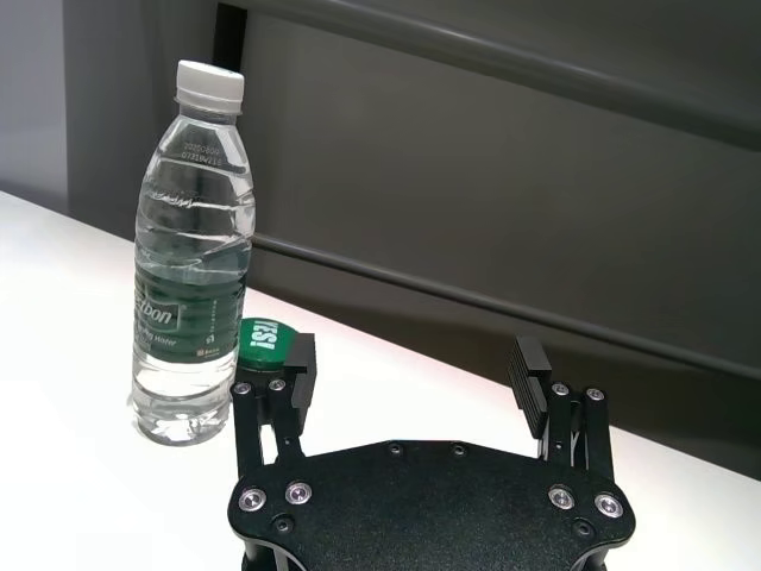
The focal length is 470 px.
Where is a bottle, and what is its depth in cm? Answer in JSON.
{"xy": [194, 225], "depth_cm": 23.8}
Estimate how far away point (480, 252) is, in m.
0.91
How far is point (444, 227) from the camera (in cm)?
90.4
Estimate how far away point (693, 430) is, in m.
0.99
